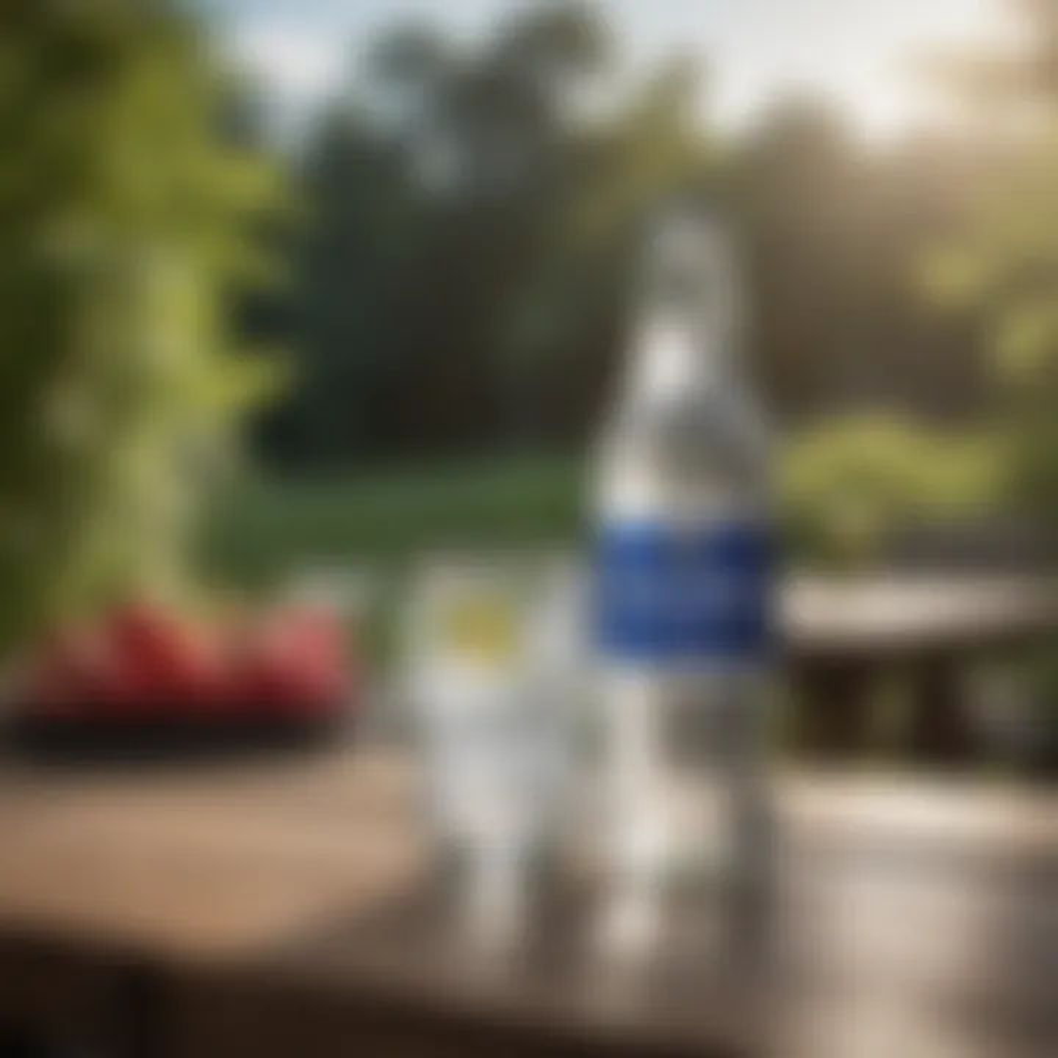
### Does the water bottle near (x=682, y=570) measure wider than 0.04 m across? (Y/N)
Y.

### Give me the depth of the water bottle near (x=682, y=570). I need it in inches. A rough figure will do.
59 in.

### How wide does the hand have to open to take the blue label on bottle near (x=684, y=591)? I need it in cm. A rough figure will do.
7 cm.

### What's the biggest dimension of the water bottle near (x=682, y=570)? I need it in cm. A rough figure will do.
29 cm.

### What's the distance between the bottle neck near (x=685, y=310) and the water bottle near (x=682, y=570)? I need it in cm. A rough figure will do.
14 cm.

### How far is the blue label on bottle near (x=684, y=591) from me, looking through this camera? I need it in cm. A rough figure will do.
149 cm.

